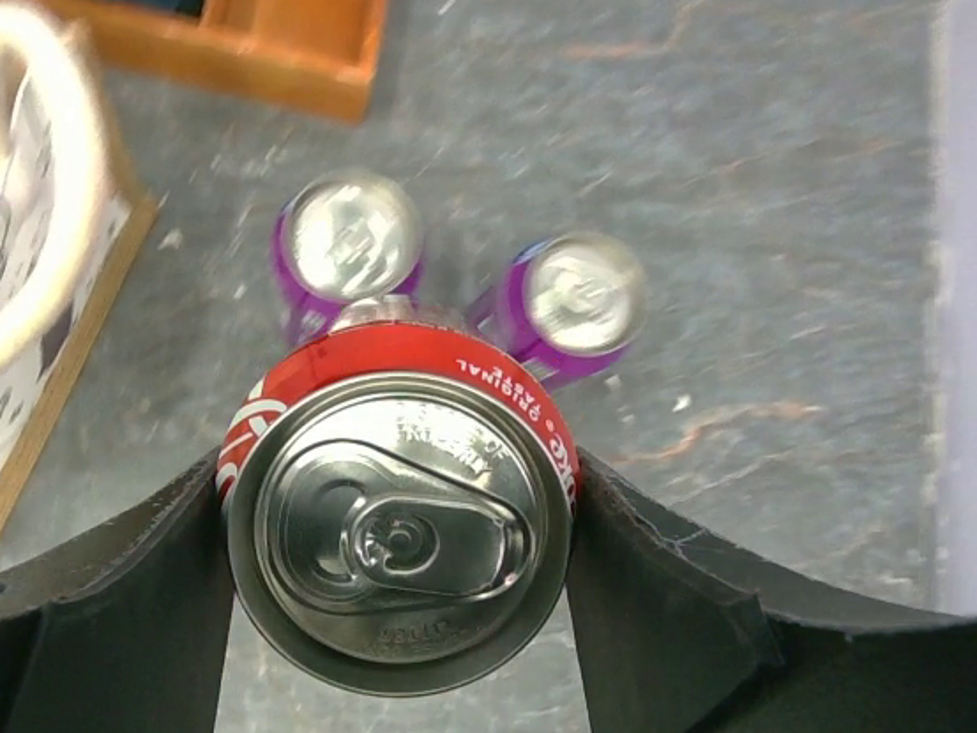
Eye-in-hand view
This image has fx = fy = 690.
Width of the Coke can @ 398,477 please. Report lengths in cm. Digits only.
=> 6.2
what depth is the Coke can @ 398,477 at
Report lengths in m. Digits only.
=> 0.110
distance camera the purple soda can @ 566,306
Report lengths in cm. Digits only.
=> 29.0
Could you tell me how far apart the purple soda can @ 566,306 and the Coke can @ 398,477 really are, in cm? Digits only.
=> 19.9
